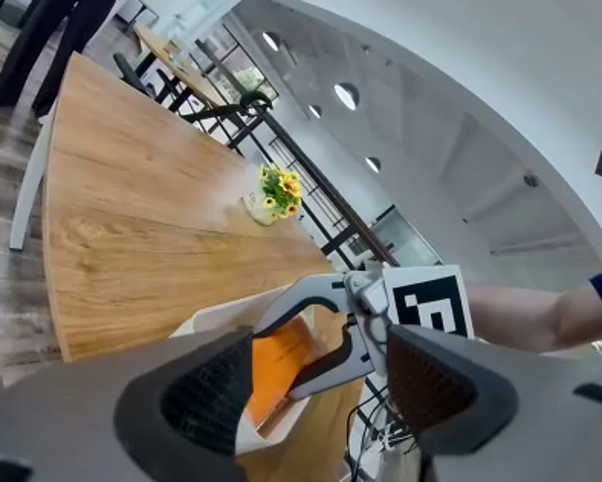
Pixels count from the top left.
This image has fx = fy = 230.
Q: distance from camera to point x=390, y=299, in metres?
A: About 0.18 m from the camera.
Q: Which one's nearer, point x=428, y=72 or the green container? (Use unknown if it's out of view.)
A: unknown
Q: ok so point x=485, y=106 and the container, which one is further away from the camera in this shot
(Use unknown if it's out of view.)
A: Point x=485, y=106 sits farther back.
